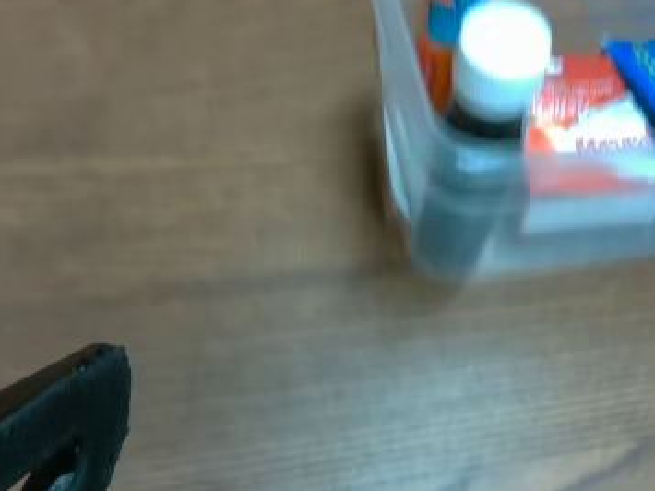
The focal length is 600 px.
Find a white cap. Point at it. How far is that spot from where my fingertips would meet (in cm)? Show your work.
Where the fingertips would meet: pixel (409, 380), depth ≈ 9.5 cm
White cap: pixel (504, 47), depth ≈ 18.5 cm
Forward = object depth - fingertip depth = 18.5 - 9.5 = 9.0 cm
Right of the fingertips ≈ 2.8 cm
Down from the fingertips ≈ -7.1 cm
Distance = √(forward² + right² + down²) = √(9.0² + 2.8² + (-7.1)²) = 11.8 cm
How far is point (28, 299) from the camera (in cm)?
23.1
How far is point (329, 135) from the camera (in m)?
0.299
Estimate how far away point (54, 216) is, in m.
0.254
